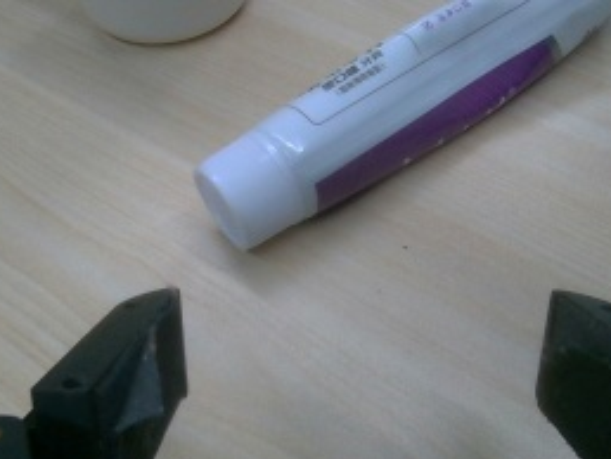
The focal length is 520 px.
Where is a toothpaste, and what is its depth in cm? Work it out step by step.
Position in the image: (406, 107)
Edge pixels: (379, 46), (441, 143)
Size in pixels = sqrt((441 - 379)**2 + (143 - 46)**2) = 115 px
True size ~ 3.5 cm
Depth = focal length * true size / size in pixels = 520 * 3.5 / 115 = 15.8 cm
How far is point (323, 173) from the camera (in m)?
0.141
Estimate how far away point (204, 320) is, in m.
0.145
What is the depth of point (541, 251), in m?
0.151
